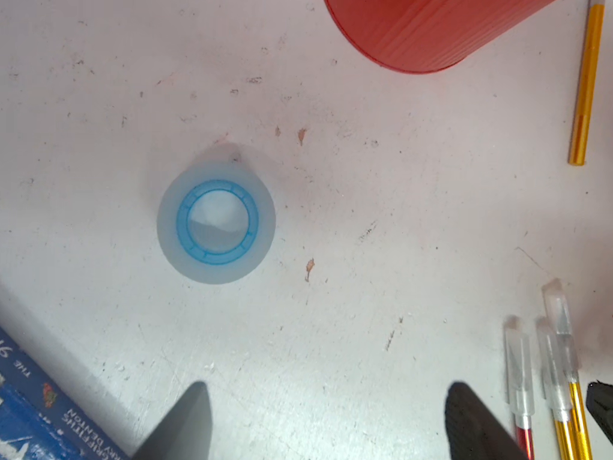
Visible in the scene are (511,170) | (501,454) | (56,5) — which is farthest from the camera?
(511,170)

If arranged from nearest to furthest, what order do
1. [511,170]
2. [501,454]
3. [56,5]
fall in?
[501,454], [56,5], [511,170]

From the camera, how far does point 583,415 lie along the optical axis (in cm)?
23.5

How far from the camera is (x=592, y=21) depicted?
223 mm

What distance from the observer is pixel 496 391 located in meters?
0.228

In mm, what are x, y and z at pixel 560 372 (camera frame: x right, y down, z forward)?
(146, 75, 234)

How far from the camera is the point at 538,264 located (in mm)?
228

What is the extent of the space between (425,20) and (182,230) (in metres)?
0.132

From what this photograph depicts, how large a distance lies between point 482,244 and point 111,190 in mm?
191

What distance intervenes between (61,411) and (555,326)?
249 mm

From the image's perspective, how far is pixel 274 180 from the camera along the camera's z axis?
7.84 inches

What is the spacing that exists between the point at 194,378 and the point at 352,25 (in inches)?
6.88

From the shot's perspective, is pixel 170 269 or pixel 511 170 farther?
pixel 511 170

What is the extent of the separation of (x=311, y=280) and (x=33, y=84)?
0.496 feet

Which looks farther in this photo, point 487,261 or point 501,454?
point 487,261

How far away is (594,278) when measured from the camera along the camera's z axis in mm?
236

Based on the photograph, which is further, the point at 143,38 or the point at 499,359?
the point at 499,359

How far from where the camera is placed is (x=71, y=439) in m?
0.171

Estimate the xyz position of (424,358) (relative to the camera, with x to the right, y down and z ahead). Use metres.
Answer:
(0.063, 0.062, 0.219)

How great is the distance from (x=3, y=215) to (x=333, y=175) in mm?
147

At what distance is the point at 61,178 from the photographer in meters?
0.183

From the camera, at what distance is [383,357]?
21.4cm

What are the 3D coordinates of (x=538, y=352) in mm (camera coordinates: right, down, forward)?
(132, 64, 231)
